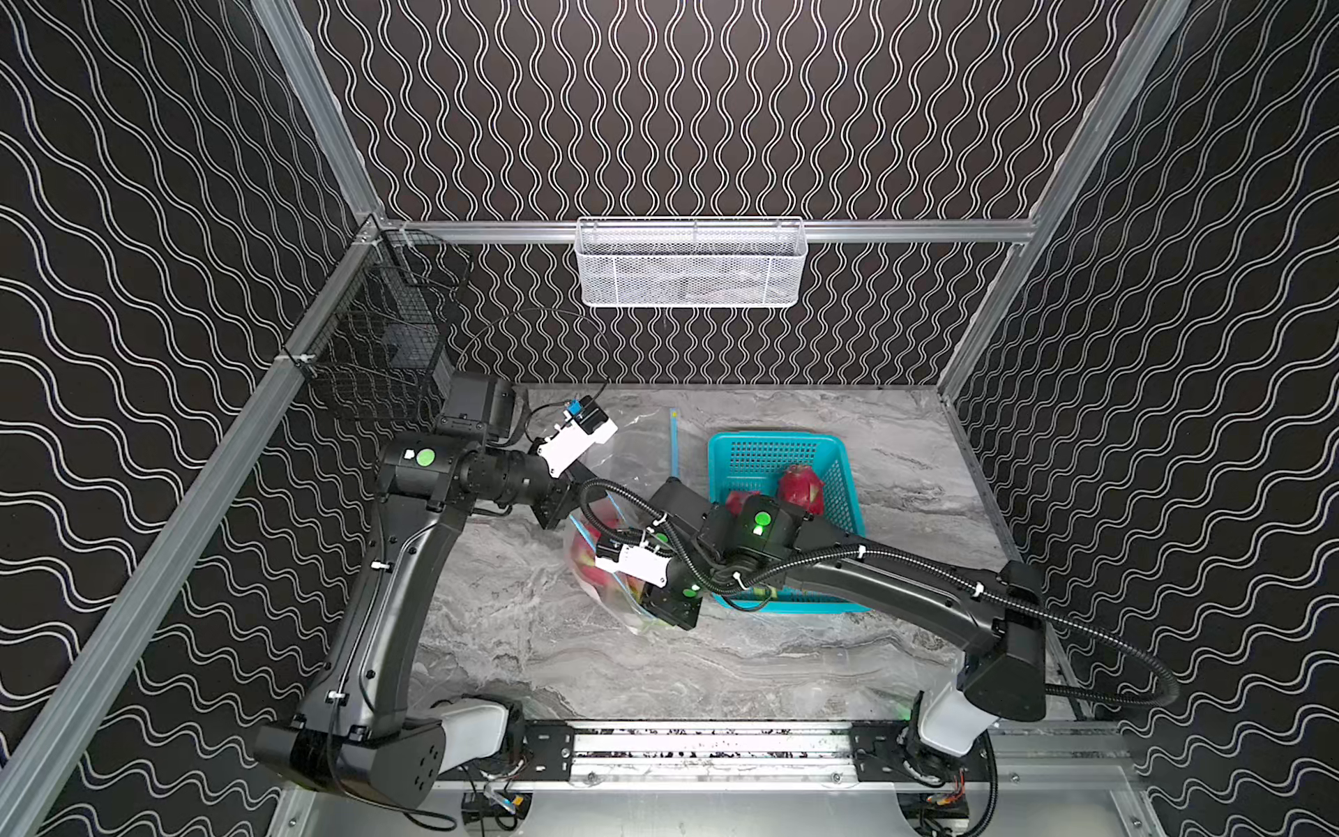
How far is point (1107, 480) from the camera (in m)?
0.796
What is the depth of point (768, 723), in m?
0.794
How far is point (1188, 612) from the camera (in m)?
0.654
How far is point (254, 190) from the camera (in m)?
0.679
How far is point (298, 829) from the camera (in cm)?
70.4
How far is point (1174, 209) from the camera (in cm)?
70.0
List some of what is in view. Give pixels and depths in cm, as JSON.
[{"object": "aluminium base rail", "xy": [648, 756], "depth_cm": 77.1}]
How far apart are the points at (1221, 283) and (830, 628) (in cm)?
68.5
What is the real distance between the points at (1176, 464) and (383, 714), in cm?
93.9
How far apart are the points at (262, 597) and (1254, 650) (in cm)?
121.1
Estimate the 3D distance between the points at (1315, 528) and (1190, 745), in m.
0.326
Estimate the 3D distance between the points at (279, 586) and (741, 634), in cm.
69.0
